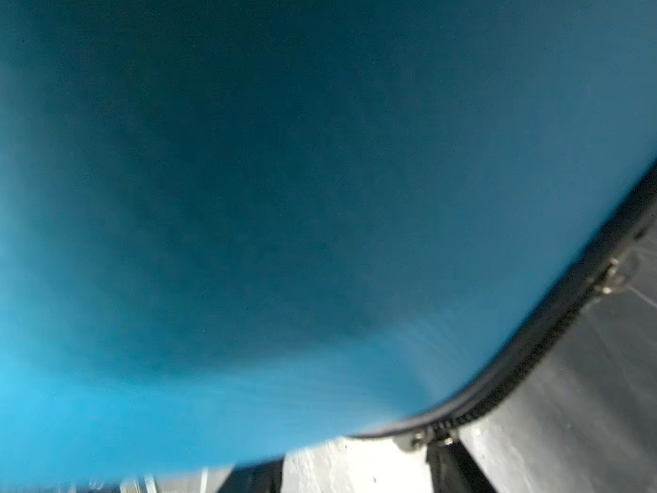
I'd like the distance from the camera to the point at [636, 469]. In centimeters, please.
Estimated at 12 cm.

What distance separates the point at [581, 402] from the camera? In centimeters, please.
Maybe 14 cm.

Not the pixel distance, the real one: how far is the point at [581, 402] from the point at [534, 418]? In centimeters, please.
Close to 2 cm.

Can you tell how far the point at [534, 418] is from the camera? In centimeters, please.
Its depth is about 15 cm.

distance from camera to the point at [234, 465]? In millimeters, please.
About 78 mm.

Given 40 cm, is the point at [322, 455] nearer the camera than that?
yep

